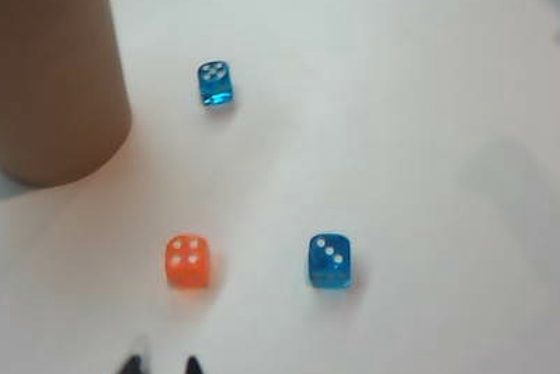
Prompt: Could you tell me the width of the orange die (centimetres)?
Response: 1.2 centimetres.

